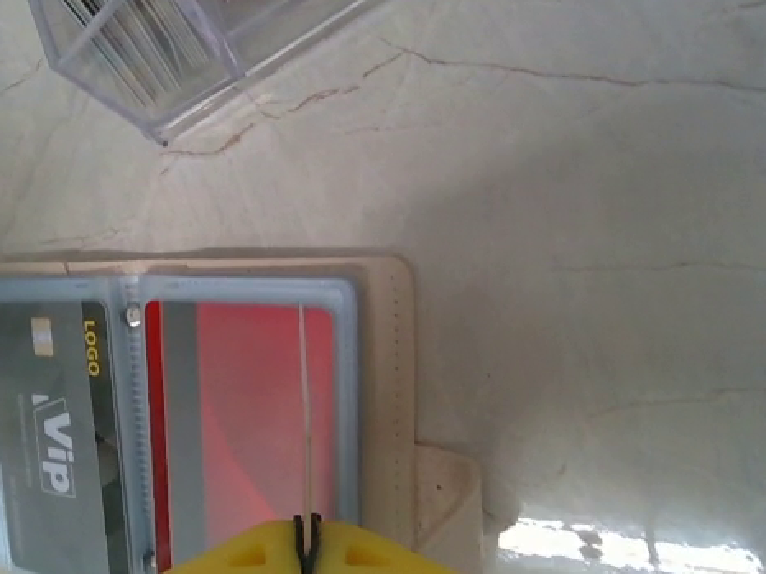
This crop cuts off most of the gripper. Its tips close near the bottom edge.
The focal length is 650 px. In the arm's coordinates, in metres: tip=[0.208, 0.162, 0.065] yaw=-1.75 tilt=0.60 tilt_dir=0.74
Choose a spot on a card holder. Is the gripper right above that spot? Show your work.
Card holder: at (392, 382)
Spot straight below the gripper: (430, 449)
Error right in the picture ≈ -0.009 m
Error up in the picture ≈ 0.015 m
Picture right, in the arm's axes = (cos(yaw), sin(yaw)) = (cos(-1.75), sin(-1.75)) = (-0.178, -0.984)
Picture up, in the arm's axes = (-sin(yaw), cos(yaw)) = (0.984, -0.178)
Move = error right × picture right + error up × picture up = -0.009 × (-0.178, -0.984) + 0.015 × (0.984, -0.178) = (0.016, 0.006) m
New position = tip + move = (0.208, 0.162) + (0.016, 0.006) = (0.224, 0.168) m
Distance to move = √(0.016² + 0.006²) = 0.017 m
Lined up (within 0.02 m)? 0.017 < 0.02, so yes
